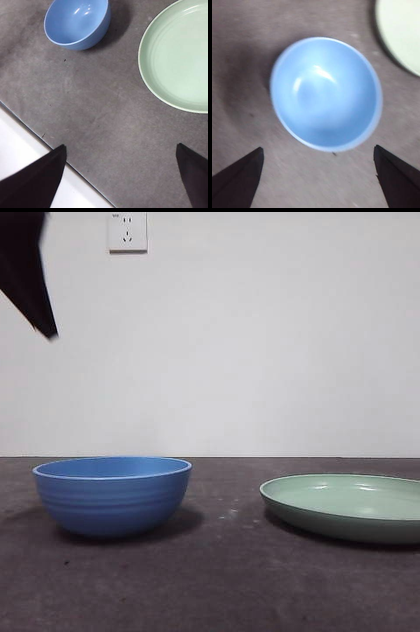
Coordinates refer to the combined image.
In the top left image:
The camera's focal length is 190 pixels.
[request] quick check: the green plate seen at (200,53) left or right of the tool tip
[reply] right
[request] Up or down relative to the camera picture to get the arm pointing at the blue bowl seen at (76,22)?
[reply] up
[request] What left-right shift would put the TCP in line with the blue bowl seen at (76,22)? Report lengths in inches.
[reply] left by 3.7in
